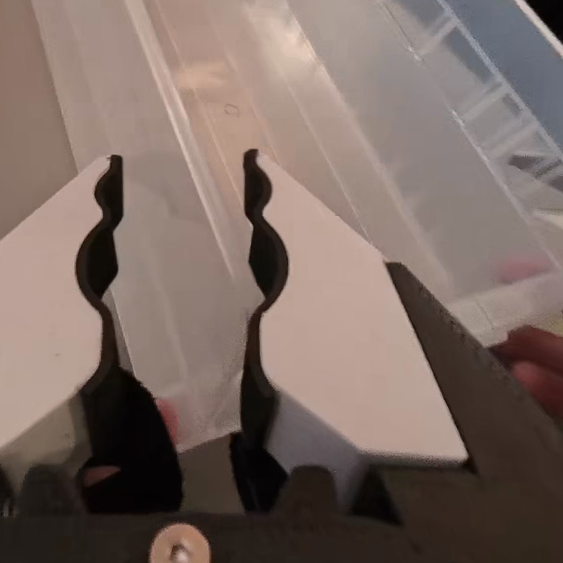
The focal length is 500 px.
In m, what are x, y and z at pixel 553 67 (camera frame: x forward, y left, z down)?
(0.238, -0.117, -0.098)

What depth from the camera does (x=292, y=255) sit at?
97 millimetres

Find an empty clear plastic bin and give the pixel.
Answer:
(328,34)

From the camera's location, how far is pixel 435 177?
0.28m

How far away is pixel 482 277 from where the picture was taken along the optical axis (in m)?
0.27

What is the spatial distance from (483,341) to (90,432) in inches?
6.06

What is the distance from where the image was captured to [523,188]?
0.839 ft

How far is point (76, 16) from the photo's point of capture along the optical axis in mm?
159

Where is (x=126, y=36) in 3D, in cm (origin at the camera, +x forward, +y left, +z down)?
(12.5, 4.3, -6.9)

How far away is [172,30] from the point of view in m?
0.26

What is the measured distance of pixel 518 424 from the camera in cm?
7.6

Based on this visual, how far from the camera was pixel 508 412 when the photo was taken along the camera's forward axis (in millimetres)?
78
